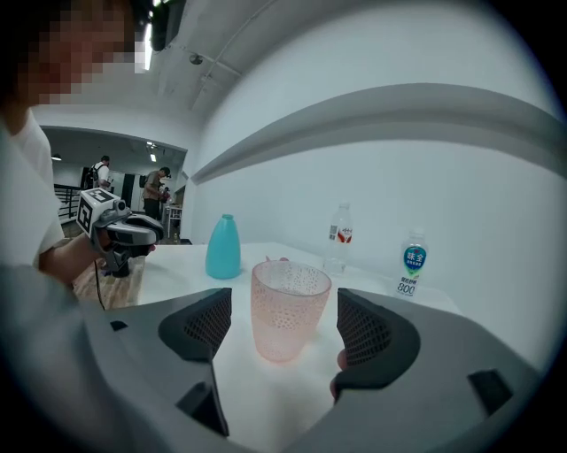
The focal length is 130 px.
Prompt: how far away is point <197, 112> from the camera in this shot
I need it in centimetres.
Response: 230.5 centimetres

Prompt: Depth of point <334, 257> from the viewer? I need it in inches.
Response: 14.8 inches

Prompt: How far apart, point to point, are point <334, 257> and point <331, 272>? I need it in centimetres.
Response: 5.2 centimetres

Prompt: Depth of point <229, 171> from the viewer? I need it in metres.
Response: 1.434 metres

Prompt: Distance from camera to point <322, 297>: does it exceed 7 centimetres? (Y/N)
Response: Y

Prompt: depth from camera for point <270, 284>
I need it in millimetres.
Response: 134 millimetres

